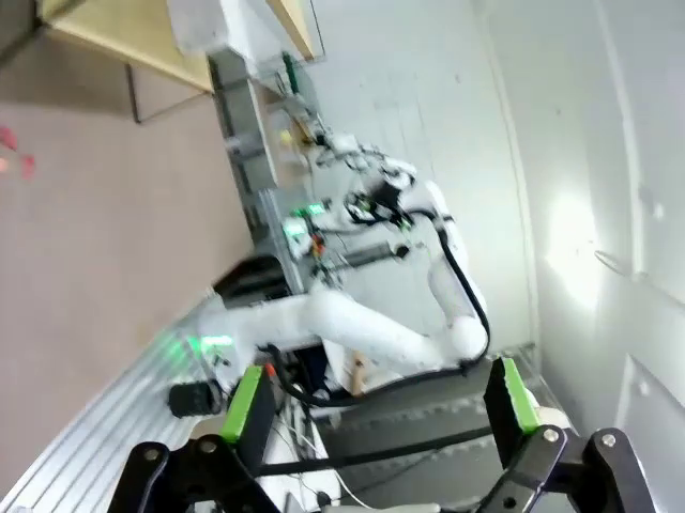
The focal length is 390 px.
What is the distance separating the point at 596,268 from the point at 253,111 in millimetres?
2299

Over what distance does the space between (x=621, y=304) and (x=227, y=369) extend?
2333 mm

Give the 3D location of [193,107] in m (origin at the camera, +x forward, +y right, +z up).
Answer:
(0.871, -0.403, 0.435)

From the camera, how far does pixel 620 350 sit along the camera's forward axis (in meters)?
2.11

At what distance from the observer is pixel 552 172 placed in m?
2.49

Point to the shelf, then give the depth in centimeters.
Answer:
[130, 48], 33.1 centimeters

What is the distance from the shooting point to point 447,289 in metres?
0.93

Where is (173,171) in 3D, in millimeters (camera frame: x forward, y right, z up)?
(736, -372, 222)

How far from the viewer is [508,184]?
2.93 metres

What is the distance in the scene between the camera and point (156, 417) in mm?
595

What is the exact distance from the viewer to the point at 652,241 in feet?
5.38

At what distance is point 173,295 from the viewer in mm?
643

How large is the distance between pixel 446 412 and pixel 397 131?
2.28 meters

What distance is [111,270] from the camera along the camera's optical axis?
19.46 inches

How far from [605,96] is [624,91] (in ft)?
0.57

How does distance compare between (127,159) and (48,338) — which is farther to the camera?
(127,159)

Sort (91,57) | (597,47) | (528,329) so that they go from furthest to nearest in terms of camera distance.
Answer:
1. (528,329)
2. (597,47)
3. (91,57)

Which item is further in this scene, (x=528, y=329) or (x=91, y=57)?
(x=528, y=329)
